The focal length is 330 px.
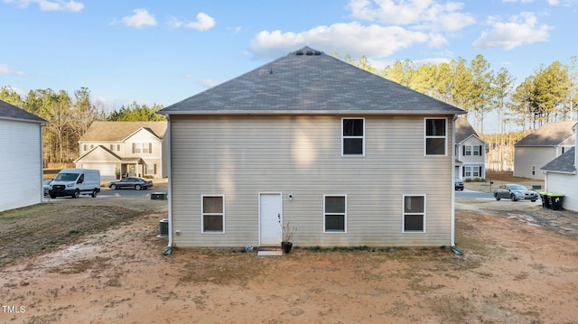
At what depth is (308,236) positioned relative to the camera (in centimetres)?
1186

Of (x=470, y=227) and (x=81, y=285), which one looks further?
(x=470, y=227)

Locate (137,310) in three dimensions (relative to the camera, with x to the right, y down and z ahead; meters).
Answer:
(-3.27, 3.20, 7.16)

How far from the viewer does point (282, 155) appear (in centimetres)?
1182

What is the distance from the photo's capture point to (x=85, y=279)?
8.92m

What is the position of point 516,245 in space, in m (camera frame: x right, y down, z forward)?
(8.53, 3.15, 12.43)

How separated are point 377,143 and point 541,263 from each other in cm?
623

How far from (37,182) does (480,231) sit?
25.2m

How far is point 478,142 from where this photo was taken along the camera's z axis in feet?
136

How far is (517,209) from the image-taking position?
68.7 ft

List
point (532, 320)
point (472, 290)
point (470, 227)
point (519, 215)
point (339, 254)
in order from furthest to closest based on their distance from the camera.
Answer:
point (519, 215), point (470, 227), point (339, 254), point (472, 290), point (532, 320)

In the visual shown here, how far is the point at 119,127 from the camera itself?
47438 mm

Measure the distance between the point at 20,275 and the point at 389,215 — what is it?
1142 centimetres

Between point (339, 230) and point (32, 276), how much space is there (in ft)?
30.4

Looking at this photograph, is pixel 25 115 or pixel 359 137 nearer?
pixel 359 137

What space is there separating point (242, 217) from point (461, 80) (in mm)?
51717

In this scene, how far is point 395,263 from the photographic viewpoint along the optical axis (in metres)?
10.3

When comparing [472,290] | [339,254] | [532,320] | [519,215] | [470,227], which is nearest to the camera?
[532,320]

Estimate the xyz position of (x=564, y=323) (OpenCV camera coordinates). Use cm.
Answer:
(546, 321, 657)

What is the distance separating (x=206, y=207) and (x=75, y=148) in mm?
61400

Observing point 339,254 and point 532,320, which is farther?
point 339,254

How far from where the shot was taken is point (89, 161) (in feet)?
134

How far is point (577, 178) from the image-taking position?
19375mm
